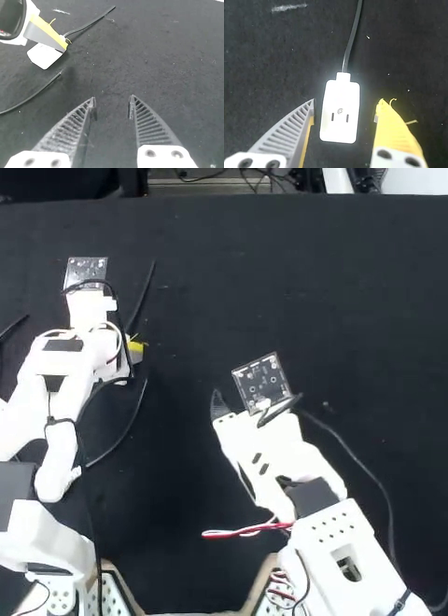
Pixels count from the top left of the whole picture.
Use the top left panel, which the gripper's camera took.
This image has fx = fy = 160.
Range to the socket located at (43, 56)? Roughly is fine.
approximately 22 cm
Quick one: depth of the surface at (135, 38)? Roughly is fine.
approximately 27 cm
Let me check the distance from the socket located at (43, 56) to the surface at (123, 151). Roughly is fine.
approximately 16 cm
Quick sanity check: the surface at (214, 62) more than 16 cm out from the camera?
yes
